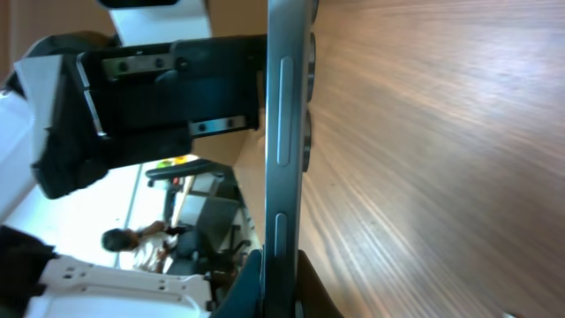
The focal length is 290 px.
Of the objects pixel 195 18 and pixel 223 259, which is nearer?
pixel 195 18

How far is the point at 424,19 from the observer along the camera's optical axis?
37.2 centimetres

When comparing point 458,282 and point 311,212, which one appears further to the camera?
point 311,212

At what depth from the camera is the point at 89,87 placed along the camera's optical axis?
0.163m

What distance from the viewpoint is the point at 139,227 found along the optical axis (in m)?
2.597

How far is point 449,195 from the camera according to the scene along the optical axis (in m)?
0.293

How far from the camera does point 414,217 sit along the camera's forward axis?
0.323m

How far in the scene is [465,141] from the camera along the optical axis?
290 millimetres

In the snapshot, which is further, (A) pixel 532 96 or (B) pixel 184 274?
(B) pixel 184 274

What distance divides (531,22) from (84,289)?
0.535 meters

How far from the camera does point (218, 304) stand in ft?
1.336

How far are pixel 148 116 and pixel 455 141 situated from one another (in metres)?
0.294

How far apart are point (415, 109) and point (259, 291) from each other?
34.3cm

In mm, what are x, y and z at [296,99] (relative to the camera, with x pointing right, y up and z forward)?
(3, 12, 59)

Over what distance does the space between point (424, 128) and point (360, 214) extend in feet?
0.460

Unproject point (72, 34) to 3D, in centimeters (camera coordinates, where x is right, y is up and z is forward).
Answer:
(-15.0, 8.9, 20.5)

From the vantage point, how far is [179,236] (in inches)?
97.07
